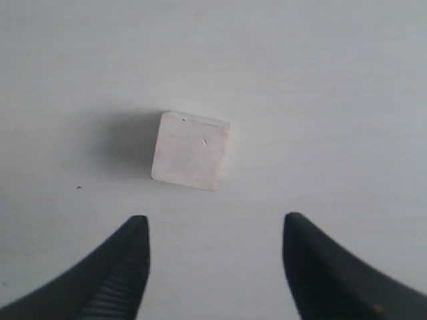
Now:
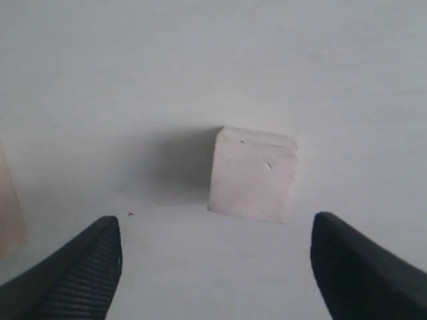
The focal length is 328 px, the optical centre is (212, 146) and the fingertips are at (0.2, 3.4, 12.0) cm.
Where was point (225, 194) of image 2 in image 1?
[166, 164]
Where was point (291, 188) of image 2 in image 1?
[222, 160]
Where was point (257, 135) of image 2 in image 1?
[197, 117]
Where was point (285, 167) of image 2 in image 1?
[218, 143]
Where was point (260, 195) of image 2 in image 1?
[196, 165]
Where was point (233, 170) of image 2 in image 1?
[174, 143]
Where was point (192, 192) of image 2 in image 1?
[135, 167]
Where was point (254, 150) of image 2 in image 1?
[193, 128]
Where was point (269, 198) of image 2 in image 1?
[203, 168]
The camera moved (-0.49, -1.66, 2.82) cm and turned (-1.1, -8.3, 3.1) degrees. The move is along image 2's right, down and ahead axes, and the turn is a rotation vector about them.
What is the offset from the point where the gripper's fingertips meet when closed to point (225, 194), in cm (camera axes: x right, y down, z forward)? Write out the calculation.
Same point in image 1: (166, 164)
Lens distortion: small
Without the rotation = (166, 164) rotated by (1.1, 8.3, -3.1) degrees = (215, 159)
Parallax in y = 159 − 194 = -35 px
Pixels from centre = 159 − 146 = 13 px
Depth = (focal length × move down − pixels from centre × move ahead) / parallax = (328 × (-1.66) − 13 × 2.82) / (-35) = (-544.48 − 36.66) / (-35) = -581.14 / (-35) = 16.6 cm
Right of the camera = (x − centre x) × depth / focal length = (225 − 212) × 16.6 / 328 = 0.7 cm
Down from the camera = (y − centre y) × depth / focal length = (194 − 146) × 16.6 / 328 = 2.4 cm
From the fingertips = (right, down, depth) − fingertips = (0.7, 2.4, 16.6) − (0.2, 3.4, 12.0) = (0.5, -1.0, 4.6) cm
Between the fingers? no
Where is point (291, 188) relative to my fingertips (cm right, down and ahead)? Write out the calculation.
Same point in image 1: (222, 160)
Lens distortion: small
Without the rotation = (222, 160) rotated by (1.1, 8.3, -3.1) degrees = (271, 152)
Parallax in y = 152 − 188 = -36 px
Pixels from centre = 152 − 146 = 6 px
Depth = (focal length × move down − pixels from centre × move ahead) / parallax = (328 × (-1.66) − 6 × 2.82) / (-36) = (-544.48 − 16.92) / (-36) = -561.4 / (-36) = 15.6 cm
Right of the camera = (x − centre x) × depth / focal length = (291 − 212) × 15.6 / 328 = 3.8 cm
Down from the camera = (y − centre y) × depth / focal length = (188 − 146) × 15.6 / 328 = 2.0 cm
From the fingertips = (right, down, depth) − fingertips = (3.8, 2.0, 15.6) − (0.2, 3.4, 12.0) = (3.6, -1.4, 3.6) cm
Between the fingers? no
